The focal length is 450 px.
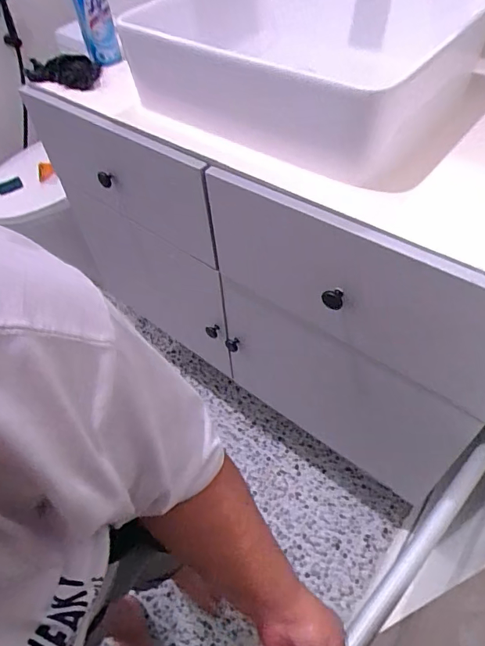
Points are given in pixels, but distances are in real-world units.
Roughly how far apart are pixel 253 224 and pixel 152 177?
0.245 meters

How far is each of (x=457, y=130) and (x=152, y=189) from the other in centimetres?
50.3

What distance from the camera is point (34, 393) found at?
0.197 metres

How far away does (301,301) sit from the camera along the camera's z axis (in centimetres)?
70.9

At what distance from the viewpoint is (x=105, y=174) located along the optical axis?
0.883m

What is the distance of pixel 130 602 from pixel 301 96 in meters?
1.097

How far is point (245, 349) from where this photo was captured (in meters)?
0.994

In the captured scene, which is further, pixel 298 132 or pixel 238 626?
pixel 238 626

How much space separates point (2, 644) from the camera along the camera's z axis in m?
0.235

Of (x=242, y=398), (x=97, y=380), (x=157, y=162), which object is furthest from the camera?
(x=242, y=398)

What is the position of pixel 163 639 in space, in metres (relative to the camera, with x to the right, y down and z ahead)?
(-0.174, 0.700, 1.006)

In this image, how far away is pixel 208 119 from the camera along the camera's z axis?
75.7cm

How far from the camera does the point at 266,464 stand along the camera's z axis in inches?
49.15

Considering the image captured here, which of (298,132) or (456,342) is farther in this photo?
(298,132)

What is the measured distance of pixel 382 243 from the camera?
0.550 meters

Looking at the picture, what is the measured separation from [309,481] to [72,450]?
43.22 inches

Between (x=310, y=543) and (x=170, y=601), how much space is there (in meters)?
0.352

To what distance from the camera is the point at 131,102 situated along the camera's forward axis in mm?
890

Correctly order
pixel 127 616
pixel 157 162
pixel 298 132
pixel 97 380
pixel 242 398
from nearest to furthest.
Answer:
1. pixel 97 380
2. pixel 298 132
3. pixel 157 162
4. pixel 127 616
5. pixel 242 398

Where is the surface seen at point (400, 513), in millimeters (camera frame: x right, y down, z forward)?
(392, 474, 1131)

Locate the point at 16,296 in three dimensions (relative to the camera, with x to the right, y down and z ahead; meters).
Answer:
(-0.102, -0.012, 0.205)

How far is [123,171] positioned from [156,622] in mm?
976

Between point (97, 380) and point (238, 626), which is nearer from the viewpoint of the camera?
point (97, 380)
